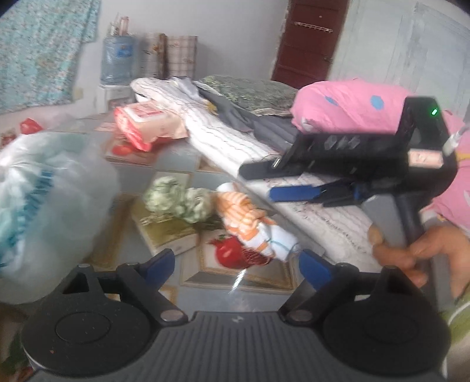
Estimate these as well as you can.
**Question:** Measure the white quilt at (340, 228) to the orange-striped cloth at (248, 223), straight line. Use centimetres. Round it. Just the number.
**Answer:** 13

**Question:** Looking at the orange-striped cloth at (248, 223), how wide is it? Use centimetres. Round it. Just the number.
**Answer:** 4

